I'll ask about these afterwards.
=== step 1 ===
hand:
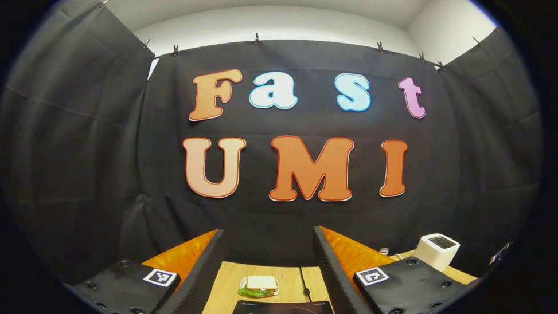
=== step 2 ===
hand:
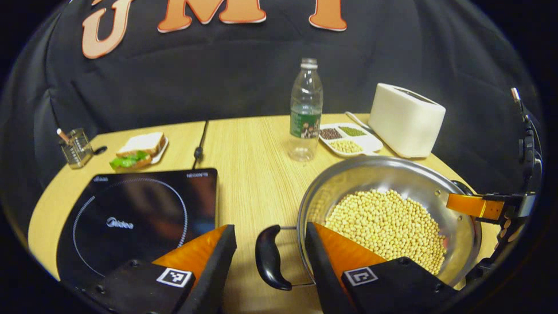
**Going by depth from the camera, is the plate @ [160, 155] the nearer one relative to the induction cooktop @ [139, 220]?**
no

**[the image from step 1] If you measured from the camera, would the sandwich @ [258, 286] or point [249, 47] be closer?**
The sandwich @ [258, 286] is closer.

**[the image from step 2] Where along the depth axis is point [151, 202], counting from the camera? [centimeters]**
Close to 21.1 centimetres.

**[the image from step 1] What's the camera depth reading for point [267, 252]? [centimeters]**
Approximately 78.2 centimetres.

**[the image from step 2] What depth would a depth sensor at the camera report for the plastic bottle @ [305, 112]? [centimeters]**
Roughly 33.0 centimetres from the viewpoint.

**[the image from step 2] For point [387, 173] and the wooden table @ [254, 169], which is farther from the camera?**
I think the wooden table @ [254, 169].

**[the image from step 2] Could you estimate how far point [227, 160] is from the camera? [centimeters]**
Somewhere near 39.5 centimetres.

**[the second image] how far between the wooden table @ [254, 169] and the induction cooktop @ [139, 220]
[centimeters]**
Close to 24.6 centimetres.

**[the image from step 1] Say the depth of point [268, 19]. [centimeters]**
I'd say 114.1 centimetres.

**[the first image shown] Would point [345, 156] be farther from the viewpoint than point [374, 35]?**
no

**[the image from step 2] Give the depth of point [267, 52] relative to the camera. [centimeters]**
Looks like 50.5 centimetres.

